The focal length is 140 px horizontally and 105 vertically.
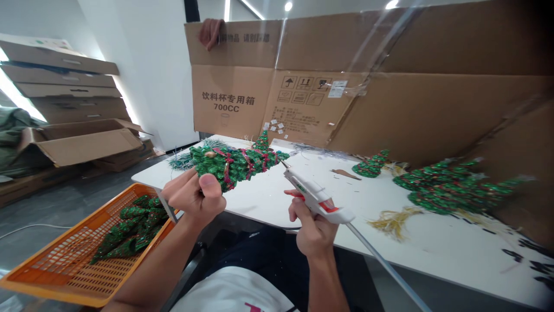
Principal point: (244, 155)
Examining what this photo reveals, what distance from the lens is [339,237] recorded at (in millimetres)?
357

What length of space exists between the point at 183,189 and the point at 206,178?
39 millimetres

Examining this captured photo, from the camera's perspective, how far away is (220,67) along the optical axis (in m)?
0.711

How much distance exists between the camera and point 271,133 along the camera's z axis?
81.2 centimetres

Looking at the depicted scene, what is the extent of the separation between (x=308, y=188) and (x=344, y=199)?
1.325 feet

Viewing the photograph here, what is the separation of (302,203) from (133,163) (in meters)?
1.946

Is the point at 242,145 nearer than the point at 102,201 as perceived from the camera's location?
Yes

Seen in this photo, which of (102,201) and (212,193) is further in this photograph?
(102,201)

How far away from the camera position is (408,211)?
0.428 m

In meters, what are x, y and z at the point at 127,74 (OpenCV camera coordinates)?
(-1.141, -1.041, 1.318)

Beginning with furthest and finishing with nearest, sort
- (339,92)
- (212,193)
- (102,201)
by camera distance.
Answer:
1. (102,201)
2. (339,92)
3. (212,193)

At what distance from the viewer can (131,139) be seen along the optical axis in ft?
3.676

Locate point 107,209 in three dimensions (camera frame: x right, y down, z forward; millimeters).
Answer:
(-804, 423, 793)

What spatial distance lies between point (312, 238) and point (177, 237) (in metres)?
0.202

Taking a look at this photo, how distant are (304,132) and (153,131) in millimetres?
1792

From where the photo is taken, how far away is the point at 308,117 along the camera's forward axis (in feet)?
2.264

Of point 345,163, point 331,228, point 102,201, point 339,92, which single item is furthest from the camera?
point 102,201

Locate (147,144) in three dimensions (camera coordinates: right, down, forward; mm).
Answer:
(-1184, -164, 1661)

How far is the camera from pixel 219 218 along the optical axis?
0.957 meters

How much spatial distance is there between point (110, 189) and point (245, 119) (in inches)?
55.98

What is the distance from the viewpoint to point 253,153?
0.211 m

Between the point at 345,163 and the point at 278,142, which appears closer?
the point at 345,163

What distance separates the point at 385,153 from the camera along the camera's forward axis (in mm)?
559
